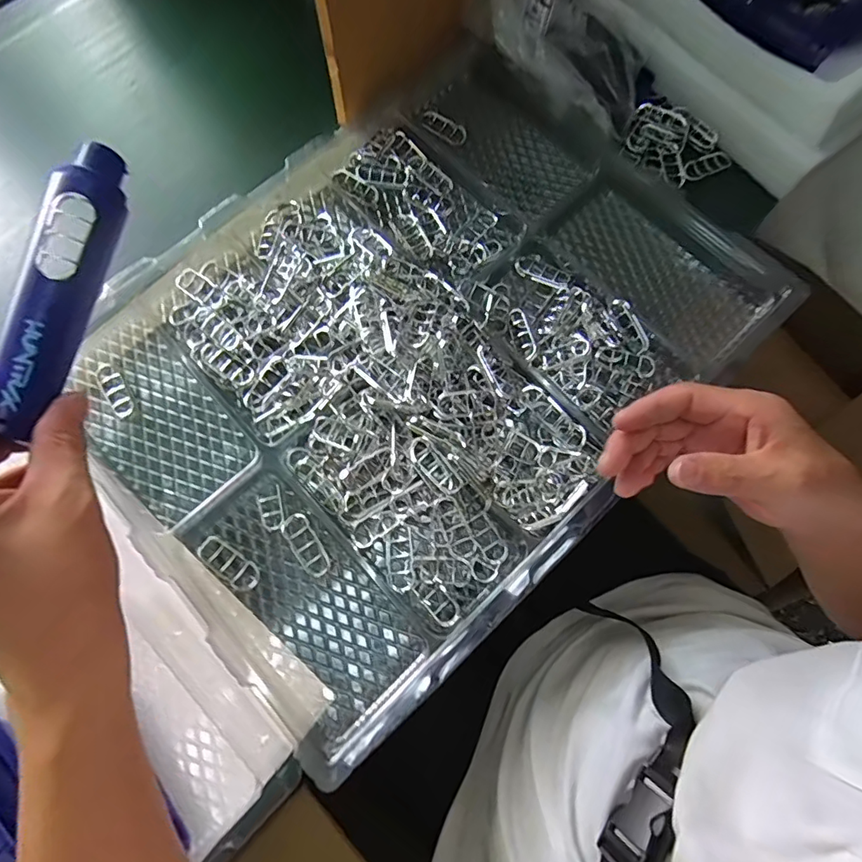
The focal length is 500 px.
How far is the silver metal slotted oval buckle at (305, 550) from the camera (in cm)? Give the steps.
Edge pixels: (289, 515), (324, 576)
True size: about 5.6 cm
Size in pixels = sqrt((324 - 289)^2 + (576 - 515)^2) = 70 px
Depth = focal length * true size / size in pixels = 500 * 5.6 / 70 = 40.0 cm
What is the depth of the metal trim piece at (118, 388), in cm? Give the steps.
Edge pixels: (100, 364), (129, 417)
True size: about 5.2 cm
Size in pixels = sqrt((129 - 100)^2 + (417 - 364)^2) = 60 px
Depth = focal length * true size / size in pixels = 500 * 5.2 / 60 = 43.3 cm
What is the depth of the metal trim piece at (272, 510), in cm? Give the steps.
Edge pixels: (267, 486), (275, 531)
True size: about 3.7 cm
Size in pixels = sqrt((275 - 267)^2 + (531 - 486)^2) = 46 px
Depth = focal length * true size / size in pixels = 500 * 3.7 / 46 = 40.2 cm
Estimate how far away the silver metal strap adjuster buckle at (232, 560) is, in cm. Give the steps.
Edge pixels: (202, 541), (255, 587)
True size: about 5.5 cm
Size in pixels = sqrt((255 - 202)^2 + (587 - 541)^2) = 70 px
Depth = focal length * true size / size in pixels = 500 * 5.5 / 70 = 39.3 cm
